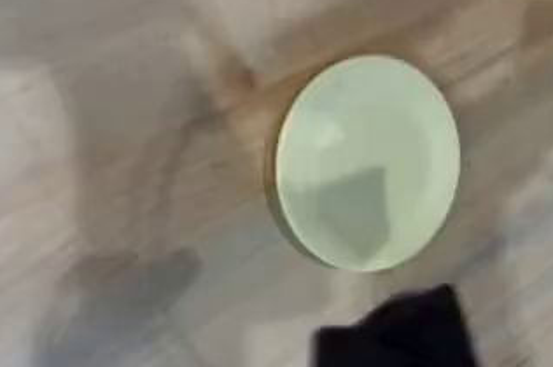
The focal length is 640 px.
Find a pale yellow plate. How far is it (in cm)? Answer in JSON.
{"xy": [366, 152], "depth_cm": 34.5}
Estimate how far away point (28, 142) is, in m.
0.265
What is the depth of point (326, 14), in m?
0.320
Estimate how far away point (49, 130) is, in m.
0.268
